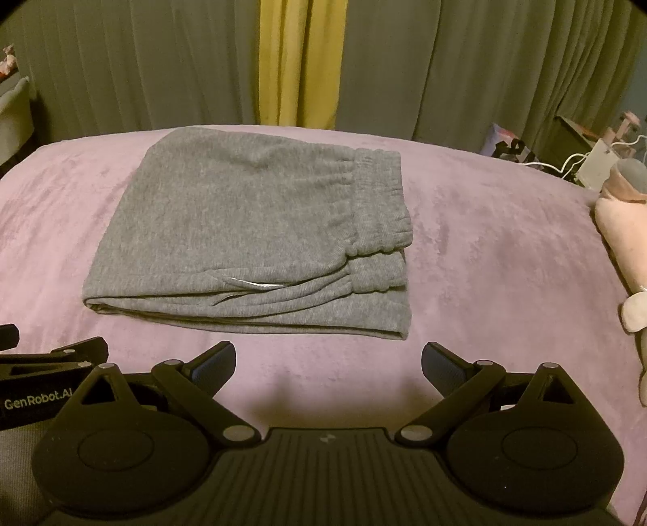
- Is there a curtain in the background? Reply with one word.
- Yes
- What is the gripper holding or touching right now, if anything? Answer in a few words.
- Nothing, its jaws are empty.
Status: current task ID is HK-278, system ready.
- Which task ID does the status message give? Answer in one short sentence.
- The task ID is HK-278.
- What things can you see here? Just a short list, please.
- Folded grey pants, pink bed cover, curtains, plush toy, white cable, black gripper.
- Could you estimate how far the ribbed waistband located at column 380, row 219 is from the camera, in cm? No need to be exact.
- 26 centimeters
